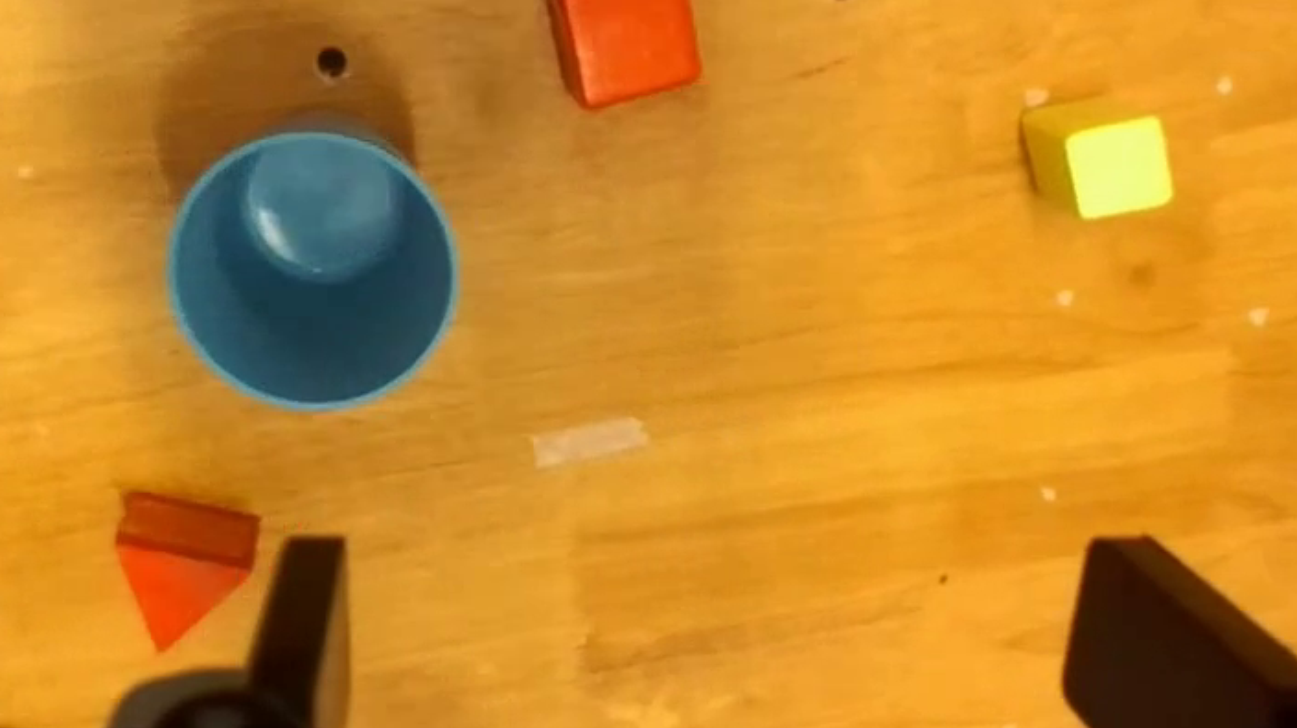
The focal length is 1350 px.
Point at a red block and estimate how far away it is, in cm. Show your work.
Location: (631, 28)
Edge pixels: (555, 40), (691, 8)
Size in pixels = sqrt((691 - 555)^2 + (40 - 8)^2) = 140 px
Real size ≈ 4.3 cm
Depth = focal length * real size / size in pixels = 1350 * 4.3 / 140 = 41.5 cm
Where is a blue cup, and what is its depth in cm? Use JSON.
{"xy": [313, 271], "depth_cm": 46.9}
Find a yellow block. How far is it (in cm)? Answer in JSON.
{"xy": [1115, 166], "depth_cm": 44.4}
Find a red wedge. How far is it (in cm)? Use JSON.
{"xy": [186, 561], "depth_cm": 48.2}
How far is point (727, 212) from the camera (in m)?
0.478
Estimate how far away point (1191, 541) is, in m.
0.544
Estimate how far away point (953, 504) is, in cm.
53.1
